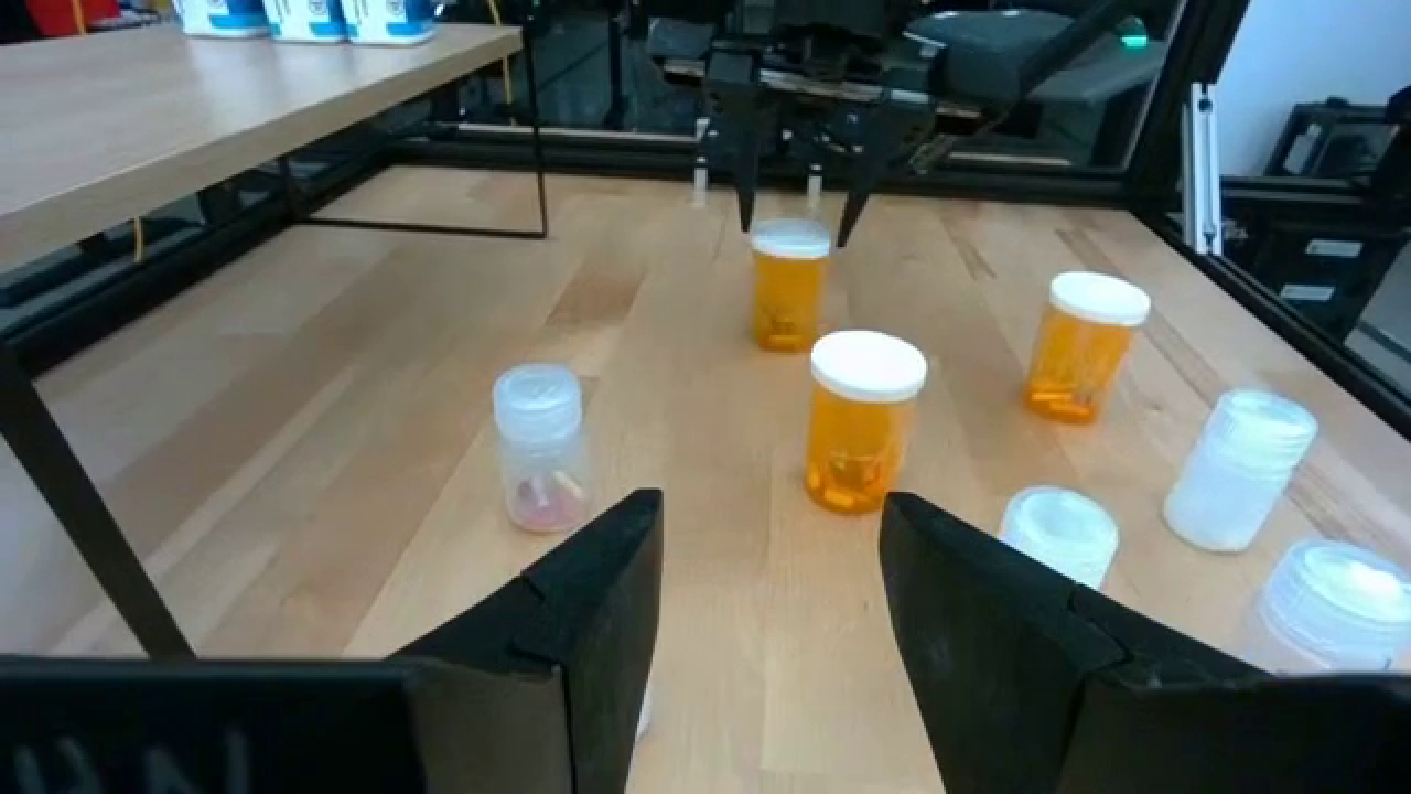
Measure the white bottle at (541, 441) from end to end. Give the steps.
Physical size ≈ 6.8 cm
Edge pixels: (533, 364), (552, 530)
Size in pixels = √((552 - 533)² + (530 - 364)²) = 167 px
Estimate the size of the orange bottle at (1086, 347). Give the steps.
Physical size ≈ 7.6 cm
Edge pixels: (1067, 422), (1106, 275)
Size in pixels = √((1106 - 1067)² + (422 - 275)²) = 152 px
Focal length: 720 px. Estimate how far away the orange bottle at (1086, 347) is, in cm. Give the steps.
Depth = focal length × physical size / size in pixels = 720 × 7.6 / 152 = 36.0 cm
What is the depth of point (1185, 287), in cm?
52.9
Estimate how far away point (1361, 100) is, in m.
2.92
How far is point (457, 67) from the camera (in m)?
0.38
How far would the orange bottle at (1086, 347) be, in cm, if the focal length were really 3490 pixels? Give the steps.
Depth = focal length × physical size / size in pixels = 3490 × 7.6 / 152 = 174.5 cm
